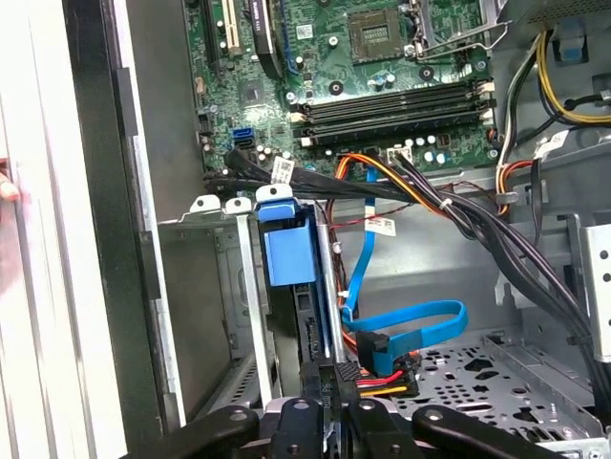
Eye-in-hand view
1. As seen in the photo, which lies farther from the camera: point <300, 170> or point <276, 371>?
Point <300, 170>
2. Please verify whether the lens is less than 4 inches from the disk at <287, 250>. (yes/no)
No
3. What's the depth of point <490, 189> in this frame (inches)?
12 inches
4. Camera-to-point <316, 343> range (inches)?
7 inches
5. Give me the depth of point <532, 324>. Give it in inches.
12 inches
6. what depth is point <361, 278> at
Give it in inches.
11 inches
7. Does point <377, 380> fall at a range of less than 4 inches from the camera? (yes/no)
No
